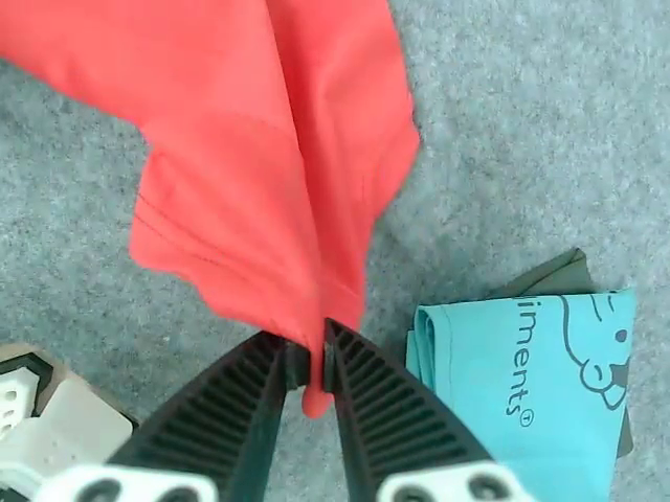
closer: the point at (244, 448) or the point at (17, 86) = The point at (244, 448)
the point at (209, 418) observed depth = 9.2 centimeters
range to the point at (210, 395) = 9.9 centimeters
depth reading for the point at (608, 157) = 32.8 centimeters
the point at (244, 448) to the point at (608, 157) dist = 33.0 centimeters
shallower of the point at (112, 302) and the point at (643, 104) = The point at (112, 302)
